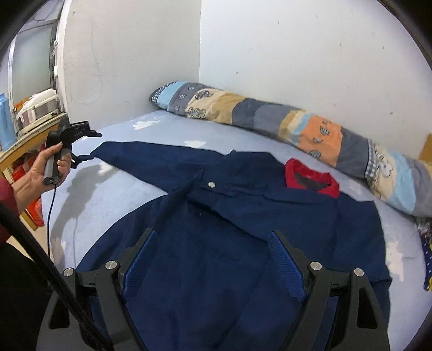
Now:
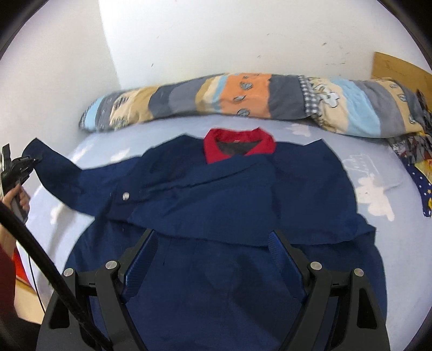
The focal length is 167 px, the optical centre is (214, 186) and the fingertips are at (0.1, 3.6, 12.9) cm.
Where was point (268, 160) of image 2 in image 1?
[333, 203]
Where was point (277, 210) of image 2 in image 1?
[333, 245]
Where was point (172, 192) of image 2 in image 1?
[256, 199]
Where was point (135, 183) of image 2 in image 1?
[221, 177]
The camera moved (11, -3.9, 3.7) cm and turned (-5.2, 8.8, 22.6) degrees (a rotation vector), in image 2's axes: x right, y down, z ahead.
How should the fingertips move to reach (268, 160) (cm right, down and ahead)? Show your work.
In image 1: (333, 203)
Lens distortion: too large to triangulate
Depth by eye ~ 31.2 cm
Right of the camera ~ 10.7 cm
Down from the camera ~ -5.1 cm
Offset = (right, down, depth) - fingertips = (10.7, -5.1, 31.2) - (0.1, 3.6, 12.9) = (10.6, -8.7, 18.3) cm
Is that point where the fingertips would close? no
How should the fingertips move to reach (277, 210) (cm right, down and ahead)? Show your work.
In image 1: (333, 245)
Lens distortion: too large to triangulate
Depth by eye ~ 22.8 cm
Right of the camera ~ 9.2 cm
Down from the camera ~ 3.5 cm
Offset = (right, down, depth) - fingertips = (9.2, 3.5, 22.8) - (0.1, 3.6, 12.9) = (9.1, -0.1, 9.9) cm
Is that point where the fingertips would close? no
